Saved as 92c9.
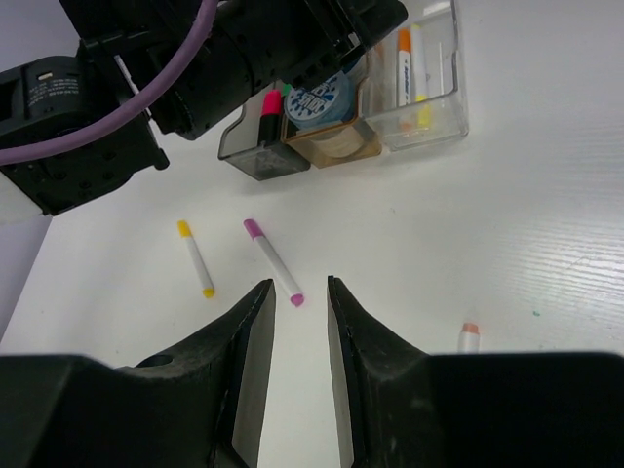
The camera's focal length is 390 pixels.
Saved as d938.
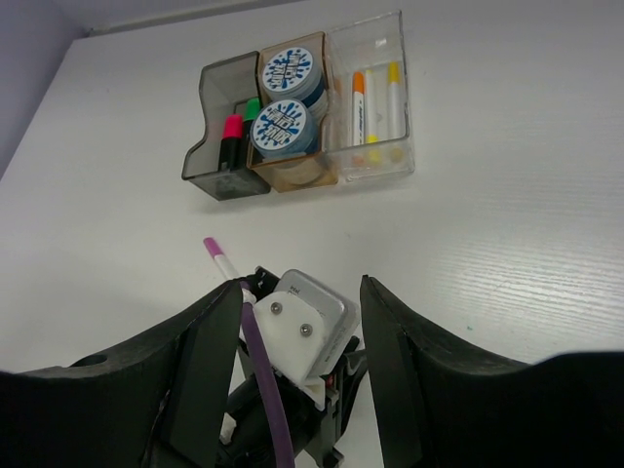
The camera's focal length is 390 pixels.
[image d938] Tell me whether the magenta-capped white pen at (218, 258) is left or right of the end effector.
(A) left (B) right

A

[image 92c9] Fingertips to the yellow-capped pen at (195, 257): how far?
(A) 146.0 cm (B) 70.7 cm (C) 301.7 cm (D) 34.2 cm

D

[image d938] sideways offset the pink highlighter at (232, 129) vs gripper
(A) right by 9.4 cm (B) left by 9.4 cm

B

